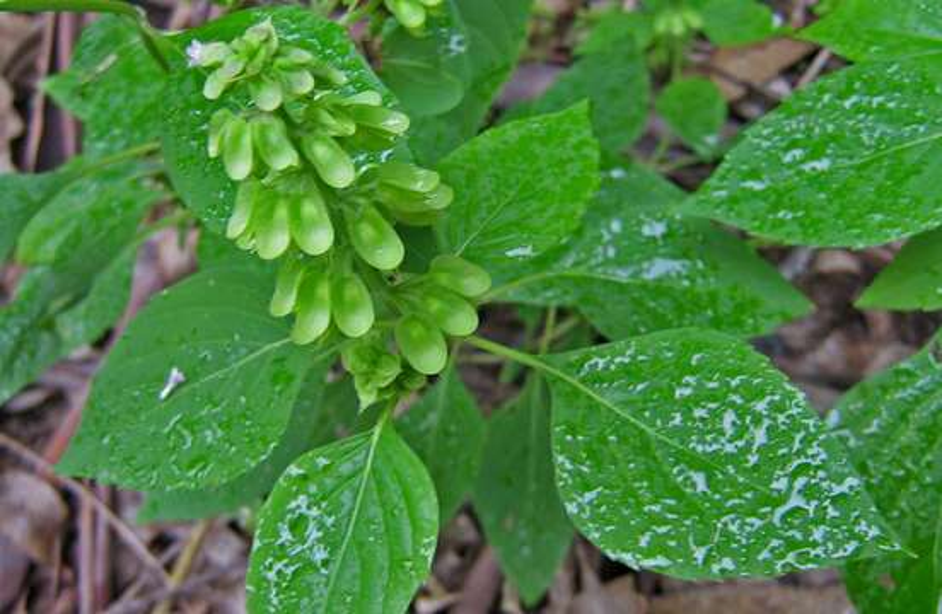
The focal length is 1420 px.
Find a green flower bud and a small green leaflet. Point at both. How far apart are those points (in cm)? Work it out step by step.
Green flower bud: pixel (313, 307), depth ≈ 21.6 cm
Small green leaflet: pixel (703, 463), depth ≈ 23.0 cm
Difference across the image ≈ 6.6 cm
Depth difference = 23.0 - 21.6 = 1.4 cm
Distance = √(difference across the image² + depth difference²) = √(6.6² + 1.4²) = 6.7 cm
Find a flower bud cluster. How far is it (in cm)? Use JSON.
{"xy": [337, 208], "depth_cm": 21.5}
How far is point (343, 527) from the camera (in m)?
0.234
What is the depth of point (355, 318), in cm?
21.6
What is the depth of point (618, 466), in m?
0.237
